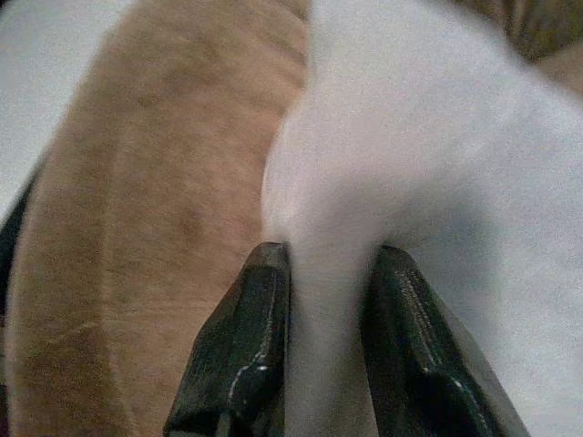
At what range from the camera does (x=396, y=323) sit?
6.7 centimetres

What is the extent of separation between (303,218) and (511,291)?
0.061 m

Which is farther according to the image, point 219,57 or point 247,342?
point 219,57

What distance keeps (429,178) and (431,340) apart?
0.041 m

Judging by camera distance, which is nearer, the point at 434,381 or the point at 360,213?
the point at 434,381

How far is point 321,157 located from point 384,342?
4.3 centimetres

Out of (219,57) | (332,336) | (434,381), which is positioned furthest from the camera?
(219,57)

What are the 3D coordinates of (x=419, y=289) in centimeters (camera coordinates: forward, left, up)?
(7.0, -2.3, -1.3)

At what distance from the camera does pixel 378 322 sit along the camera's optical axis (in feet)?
0.237

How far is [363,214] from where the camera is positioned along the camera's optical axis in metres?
0.082

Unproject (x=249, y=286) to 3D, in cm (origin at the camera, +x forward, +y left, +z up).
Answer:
(7.2, 0.9, -1.3)

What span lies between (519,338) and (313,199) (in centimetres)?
6.6

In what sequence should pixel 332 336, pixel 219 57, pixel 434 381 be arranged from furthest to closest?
pixel 219 57 > pixel 332 336 > pixel 434 381

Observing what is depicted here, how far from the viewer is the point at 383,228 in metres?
0.083

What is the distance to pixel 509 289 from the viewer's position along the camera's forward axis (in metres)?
0.099

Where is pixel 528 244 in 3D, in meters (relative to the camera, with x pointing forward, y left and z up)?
(0.102, -0.064, -0.007)

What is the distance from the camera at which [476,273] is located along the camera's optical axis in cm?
9.7

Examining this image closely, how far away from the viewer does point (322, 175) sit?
0.282 ft

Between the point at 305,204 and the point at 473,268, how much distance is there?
4.8 cm

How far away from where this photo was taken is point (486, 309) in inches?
3.83

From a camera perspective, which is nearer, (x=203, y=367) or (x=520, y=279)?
(x=203, y=367)

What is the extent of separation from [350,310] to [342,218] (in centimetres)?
2.0

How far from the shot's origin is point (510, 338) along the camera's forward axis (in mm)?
96
